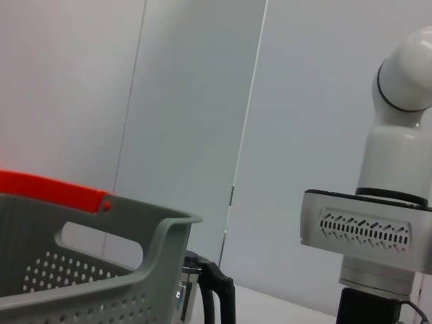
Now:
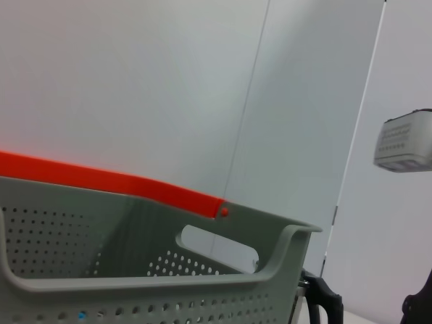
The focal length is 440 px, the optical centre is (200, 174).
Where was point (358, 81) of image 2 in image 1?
[247, 63]
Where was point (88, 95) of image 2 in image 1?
out of view
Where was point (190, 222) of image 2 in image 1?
[71, 219]
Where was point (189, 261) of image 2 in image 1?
[71, 261]
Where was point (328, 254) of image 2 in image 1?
[227, 232]
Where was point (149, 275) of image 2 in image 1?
[27, 281]
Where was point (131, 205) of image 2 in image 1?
[1, 204]
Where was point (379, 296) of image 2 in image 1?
[274, 271]
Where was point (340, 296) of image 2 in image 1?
[231, 279]
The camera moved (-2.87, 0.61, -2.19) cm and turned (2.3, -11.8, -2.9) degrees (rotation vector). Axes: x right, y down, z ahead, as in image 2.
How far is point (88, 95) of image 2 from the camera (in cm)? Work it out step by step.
Same point in image 1: out of view, so can't triangulate
Estimated depth ≈ 47.4 cm
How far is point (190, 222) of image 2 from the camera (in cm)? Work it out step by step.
Same point in image 1: (71, 219)
Lens distortion: small
Corrected for the turn = (71, 219) rotated by (-2.3, 11.8, 2.9) degrees = (162, 231)
Parallax in x = 162 − 190 = -28 px
Pixels from centre = 162 − 200 = -38 px
Depth = (focal length × move right − pixels from centre × move ahead) ÷ parallax = (440 × (-2.87) − (-38) × (-2.19)) ÷ (-28) = (-1262.8 − 83.22) ÷ (-28) = -1346.02 ÷ (-28) = 48.1 cm
